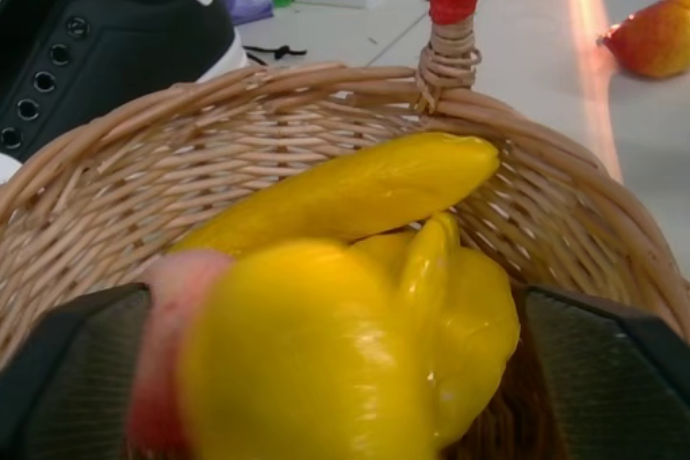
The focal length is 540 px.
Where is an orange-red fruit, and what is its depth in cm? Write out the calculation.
Location: (673, 35)
Opposite edges: (655, 5), (687, 69)
Size in pixels = sqrt((687 - 655)^2 + (69 - 5)^2) = 72 px
True size ≈ 4.5 cm
Distance = focal length * true size / size in pixels = 540 * 4.5 / 72 = 33.8 cm
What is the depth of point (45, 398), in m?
0.064
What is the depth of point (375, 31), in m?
0.452
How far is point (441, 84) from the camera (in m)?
0.176
